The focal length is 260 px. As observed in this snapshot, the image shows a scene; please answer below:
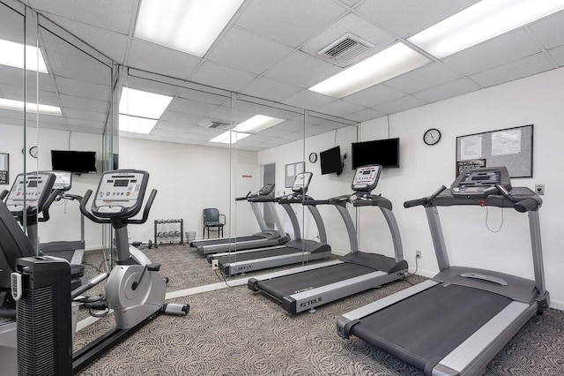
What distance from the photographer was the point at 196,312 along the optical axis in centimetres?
284

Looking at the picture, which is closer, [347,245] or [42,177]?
[42,177]

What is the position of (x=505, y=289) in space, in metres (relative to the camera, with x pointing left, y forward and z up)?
(-2.33, 2.76, -1.05)

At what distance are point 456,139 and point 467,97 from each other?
1.90 ft

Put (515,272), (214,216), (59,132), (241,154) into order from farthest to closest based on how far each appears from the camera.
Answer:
1. (214,216)
2. (241,154)
3. (515,272)
4. (59,132)

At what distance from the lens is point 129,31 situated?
2.38 meters

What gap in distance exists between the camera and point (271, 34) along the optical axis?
2428 millimetres

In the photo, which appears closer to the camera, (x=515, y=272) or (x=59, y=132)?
(x=59, y=132)

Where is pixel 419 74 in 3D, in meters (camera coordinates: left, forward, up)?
(-1.64, 3.18, 1.36)

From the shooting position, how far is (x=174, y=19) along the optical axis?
228 centimetres

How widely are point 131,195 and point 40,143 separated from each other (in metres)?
0.96

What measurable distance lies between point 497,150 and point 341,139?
245cm

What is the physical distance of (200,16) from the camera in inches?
88.0

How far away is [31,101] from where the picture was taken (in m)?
2.09

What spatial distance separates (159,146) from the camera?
19.0 ft

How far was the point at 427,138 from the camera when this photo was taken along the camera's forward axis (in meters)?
4.16

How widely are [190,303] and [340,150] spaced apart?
3.72 meters

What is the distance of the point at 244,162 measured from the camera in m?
4.87

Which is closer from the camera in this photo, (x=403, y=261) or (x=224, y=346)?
(x=224, y=346)

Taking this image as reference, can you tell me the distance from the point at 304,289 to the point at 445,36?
2963mm

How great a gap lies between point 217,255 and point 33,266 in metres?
3.51

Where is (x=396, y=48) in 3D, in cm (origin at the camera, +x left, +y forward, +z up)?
(-116, 270, 143)

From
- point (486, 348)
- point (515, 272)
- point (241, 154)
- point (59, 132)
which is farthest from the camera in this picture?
point (241, 154)
